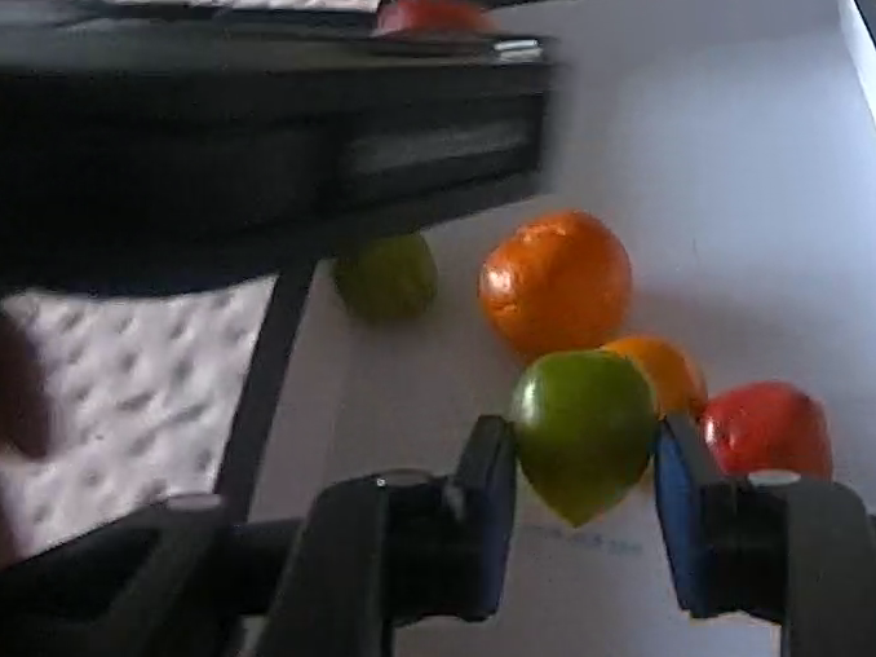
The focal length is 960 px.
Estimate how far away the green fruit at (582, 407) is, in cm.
15.3
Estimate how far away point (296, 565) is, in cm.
7.7
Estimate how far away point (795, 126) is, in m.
0.31
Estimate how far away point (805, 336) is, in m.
0.25
